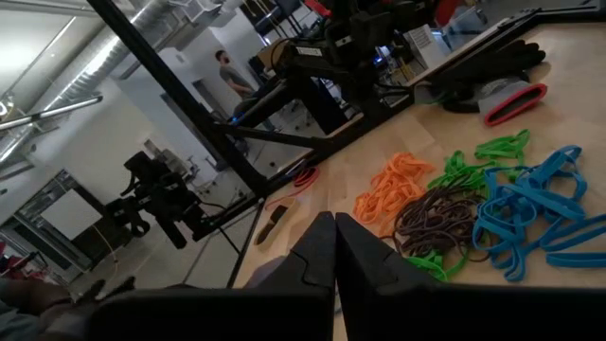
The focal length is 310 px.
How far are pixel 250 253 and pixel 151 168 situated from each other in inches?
13.78

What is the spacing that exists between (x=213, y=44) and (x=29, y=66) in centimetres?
210.6

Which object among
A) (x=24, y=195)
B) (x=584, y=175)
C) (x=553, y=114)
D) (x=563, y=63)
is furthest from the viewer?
(x=24, y=195)

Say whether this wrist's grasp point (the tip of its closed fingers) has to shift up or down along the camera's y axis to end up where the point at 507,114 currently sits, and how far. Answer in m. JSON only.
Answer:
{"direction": "up", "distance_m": 0.099}

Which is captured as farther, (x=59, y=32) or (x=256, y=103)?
(x=59, y=32)

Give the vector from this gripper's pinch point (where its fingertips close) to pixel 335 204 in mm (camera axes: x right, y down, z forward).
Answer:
(42, 40, 441)

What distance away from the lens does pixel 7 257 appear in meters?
4.413

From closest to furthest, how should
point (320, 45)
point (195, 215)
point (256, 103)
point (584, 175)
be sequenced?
1. point (584, 175)
2. point (320, 45)
3. point (195, 215)
4. point (256, 103)

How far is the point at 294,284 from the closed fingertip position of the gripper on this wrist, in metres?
0.053

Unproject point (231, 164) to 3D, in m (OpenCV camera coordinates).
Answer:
(-0.198, -0.020, 0.810)

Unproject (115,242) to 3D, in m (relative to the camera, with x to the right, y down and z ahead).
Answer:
(-3.008, 1.118, 4.764)

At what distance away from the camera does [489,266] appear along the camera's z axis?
268 mm

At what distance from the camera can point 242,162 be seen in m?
0.815

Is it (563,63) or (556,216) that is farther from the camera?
(563,63)

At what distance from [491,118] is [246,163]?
0.576 m

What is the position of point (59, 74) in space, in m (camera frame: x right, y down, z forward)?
(-3.000, -1.180, 3.666)

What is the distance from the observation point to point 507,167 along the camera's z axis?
1.121 ft

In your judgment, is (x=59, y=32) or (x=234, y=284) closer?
(x=234, y=284)

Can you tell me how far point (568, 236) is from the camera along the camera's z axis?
0.809 ft

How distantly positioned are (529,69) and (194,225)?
87.9 cm

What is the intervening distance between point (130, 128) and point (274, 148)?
423.5 cm

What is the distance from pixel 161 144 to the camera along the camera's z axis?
4.432 m

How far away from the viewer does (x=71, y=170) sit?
4423 millimetres

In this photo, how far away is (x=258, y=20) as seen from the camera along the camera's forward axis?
12.051ft

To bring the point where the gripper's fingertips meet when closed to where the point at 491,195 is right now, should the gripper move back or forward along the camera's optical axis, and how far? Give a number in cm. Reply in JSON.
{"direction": "forward", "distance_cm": 19.5}

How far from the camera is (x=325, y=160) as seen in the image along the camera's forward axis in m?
0.774

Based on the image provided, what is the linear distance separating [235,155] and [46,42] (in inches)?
153.59
